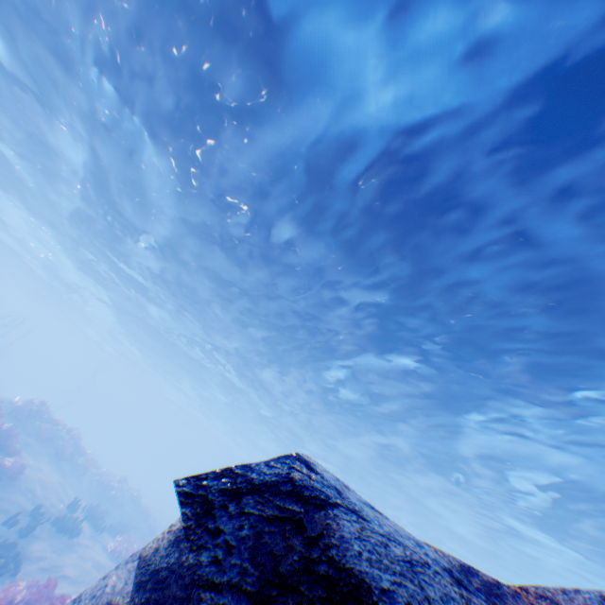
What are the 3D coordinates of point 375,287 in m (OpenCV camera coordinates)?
(2.75, -0.55, 11.37)

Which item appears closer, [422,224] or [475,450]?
[422,224]

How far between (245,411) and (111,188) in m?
28.7

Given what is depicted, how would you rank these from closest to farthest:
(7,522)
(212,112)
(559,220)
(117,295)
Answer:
1. (559,220)
2. (212,112)
3. (7,522)
4. (117,295)

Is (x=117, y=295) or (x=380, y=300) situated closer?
(x=380, y=300)

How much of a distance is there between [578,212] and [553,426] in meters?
9.58

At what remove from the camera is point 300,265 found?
12555 mm

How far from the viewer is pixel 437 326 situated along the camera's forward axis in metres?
11.2

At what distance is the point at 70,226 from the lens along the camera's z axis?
21.8 metres

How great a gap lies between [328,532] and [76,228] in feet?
87.1

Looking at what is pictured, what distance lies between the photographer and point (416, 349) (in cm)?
1276

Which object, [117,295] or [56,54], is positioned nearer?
[56,54]

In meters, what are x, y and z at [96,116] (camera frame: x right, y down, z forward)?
(-8.26, -7.46, 12.16)

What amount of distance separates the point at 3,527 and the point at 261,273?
48.6ft

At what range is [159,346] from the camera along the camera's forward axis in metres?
34.5

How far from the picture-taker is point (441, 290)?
9.99 meters

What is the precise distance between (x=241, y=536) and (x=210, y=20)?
10430 millimetres

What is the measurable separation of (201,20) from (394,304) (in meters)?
10.2

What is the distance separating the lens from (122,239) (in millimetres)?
19141

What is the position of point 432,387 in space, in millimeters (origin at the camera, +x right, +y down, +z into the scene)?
(6076, 3955, 14141)

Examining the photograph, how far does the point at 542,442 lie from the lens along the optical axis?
1312 centimetres

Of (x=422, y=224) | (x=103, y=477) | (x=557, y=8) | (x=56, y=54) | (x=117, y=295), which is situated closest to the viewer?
(x=557, y=8)

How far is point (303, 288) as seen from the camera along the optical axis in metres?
13.6
